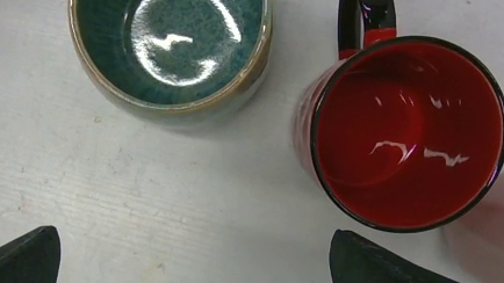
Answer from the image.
Placing a thin print of this photo face up on a lightbox and looking down, which side would the red mug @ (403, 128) appear on: left or right? Right
If the camera were level and pointing due south, would the red mug be toward the west or east? West
